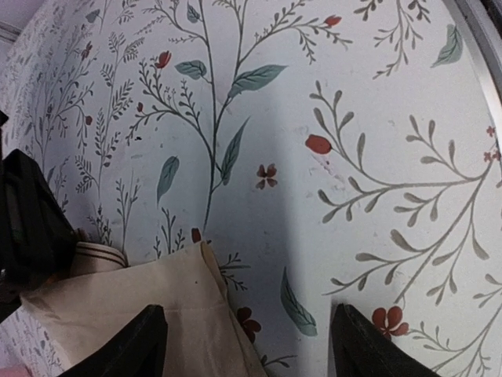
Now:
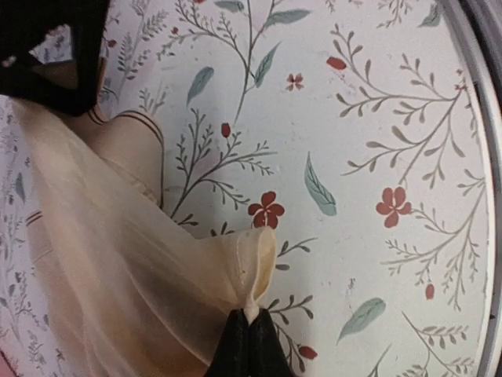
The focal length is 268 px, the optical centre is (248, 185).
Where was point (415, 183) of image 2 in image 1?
[416, 300]
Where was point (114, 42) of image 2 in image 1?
[90, 119]
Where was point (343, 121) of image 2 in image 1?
[326, 228]
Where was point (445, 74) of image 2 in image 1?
[471, 138]
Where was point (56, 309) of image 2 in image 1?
out of view
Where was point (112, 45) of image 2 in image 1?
[89, 123]
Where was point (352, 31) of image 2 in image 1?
[339, 90]
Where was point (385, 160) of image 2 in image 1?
[379, 275]
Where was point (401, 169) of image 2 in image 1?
[400, 285]
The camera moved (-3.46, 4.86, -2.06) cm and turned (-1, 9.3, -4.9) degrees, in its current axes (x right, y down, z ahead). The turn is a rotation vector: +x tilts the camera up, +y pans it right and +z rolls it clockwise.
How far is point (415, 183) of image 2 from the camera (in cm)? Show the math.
In image 1: (416, 300)
Lens distortion: too large to triangulate
Estimated depth: about 11.3 cm
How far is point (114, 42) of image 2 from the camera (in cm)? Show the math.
In image 1: (90, 119)
Lens distortion: too large to triangulate
Estimated depth: about 17.2 cm
